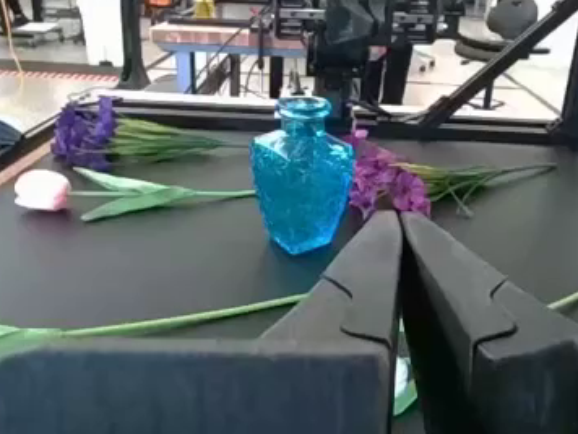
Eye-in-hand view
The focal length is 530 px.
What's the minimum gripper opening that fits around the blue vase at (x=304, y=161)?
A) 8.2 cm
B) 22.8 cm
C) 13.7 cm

A

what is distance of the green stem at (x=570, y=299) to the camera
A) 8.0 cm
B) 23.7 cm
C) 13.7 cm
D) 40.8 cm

D

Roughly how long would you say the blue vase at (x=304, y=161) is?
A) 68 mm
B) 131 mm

B

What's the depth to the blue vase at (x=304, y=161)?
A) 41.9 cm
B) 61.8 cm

A

